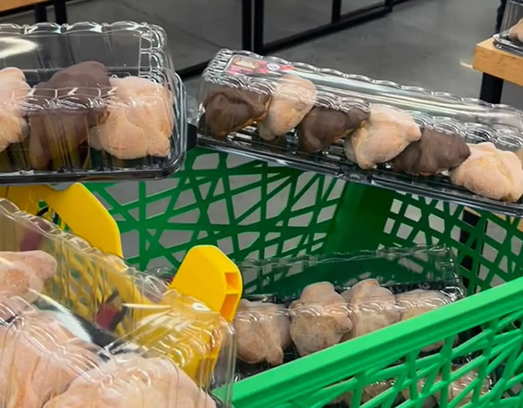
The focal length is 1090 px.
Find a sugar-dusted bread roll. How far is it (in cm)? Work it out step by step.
Pixel: (135, 120)
Edges: (117, 157), (155, 83)
Size in the image = sqrt((155 - 117)^2 + (157 - 83)^2) = 83 px
True size ≈ 8.3 cm
Depth = focal length * true size / size in the image = 1090 * 8.3 / 83 = 109.0 cm
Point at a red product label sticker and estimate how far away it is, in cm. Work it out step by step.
Pixel: (254, 66)
Edges: (227, 65), (293, 68)
Size in the image = sqrt((293 - 227)^2 + (68 - 65)^2) = 66 px
True size ≈ 7.7 cm
Depth = focal length * true size / size in the image = 1090 * 7.7 / 66 = 127.2 cm
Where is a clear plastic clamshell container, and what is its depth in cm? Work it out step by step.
Pixel: (336, 300)
Edges: (234, 325), (455, 270)
Size in the image = sqrt((455 - 234)^2 + (325 - 270)^2) = 228 px
True size ≈ 25.2 cm
Depth = focal length * true size / size in the image = 1090 * 25.2 / 228 = 120.5 cm
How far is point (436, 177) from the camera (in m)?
1.173
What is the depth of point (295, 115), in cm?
117.6
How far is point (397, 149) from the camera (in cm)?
115.4
